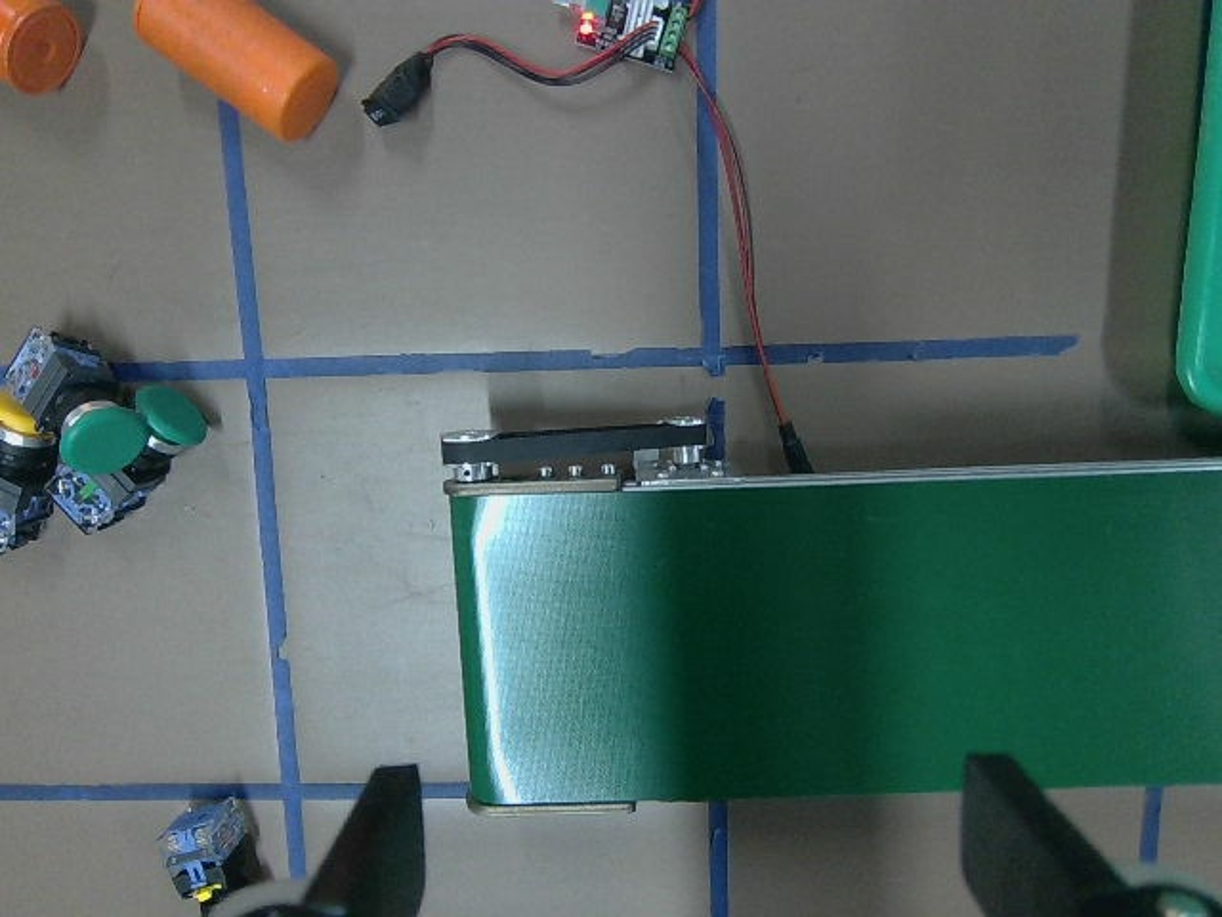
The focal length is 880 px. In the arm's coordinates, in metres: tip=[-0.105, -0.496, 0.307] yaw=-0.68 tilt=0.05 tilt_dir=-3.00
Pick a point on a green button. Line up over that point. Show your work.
Green button: pixel (167, 409)
Going straight down, the gripper lands at: (663, 512)
Gap right in the image ≈ -0.250 m
Gap up in the image ≈ 0.045 m
Image right, in the arm's axes = (cos(yaw), sin(yaw)) = (cos(-0.68), sin(-0.68)) = (0.778, -0.629)
Image up, in the arm's axes = (-sin(yaw), cos(yaw)) = (0.629, 0.778)
Move = gap right × image right + gap up × image up = -0.250 × (0.778, -0.629) + 0.045 × (0.629, 0.778) = (-0.166, 0.192) m
New position = tip + move = (-0.105, -0.496) + (-0.166, 0.192) = (-0.271, -0.304) m
Length of the move = √((-0.166)² + 0.192²) = 0.254 m
Lined up before moving (within 0.02 m)? 0.254 ≥ 0.02, so no
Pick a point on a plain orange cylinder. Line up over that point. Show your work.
Plain orange cylinder: pixel (231, 46)
Going straight down, the gripper lands at: (663, 512)
Gap right in the image ≈ -0.194 m
Gap up in the image ≈ 0.212 m
Image right, in the arm's axes = (cos(yaw), sin(yaw)) = (cos(-0.68), sin(-0.68)) = (0.778, -0.629)
Image up, in the arm's axes = (-sin(yaw), cos(yaw)) = (0.629, 0.778)
Move = gap right × image right + gap up × image up = -0.194 × (0.778, -0.629) + 0.212 × (0.629, 0.778) = (-0.018, 0.287) m
New position = tip + move = (-0.105, -0.496) + (-0.018, 0.287) = (-0.123, -0.209) m
Length of the move = √((-0.018)² + 0.287²) = 0.288 m
Lined up before moving (within 0.02 m)? 0.288 ≥ 0.02, so no
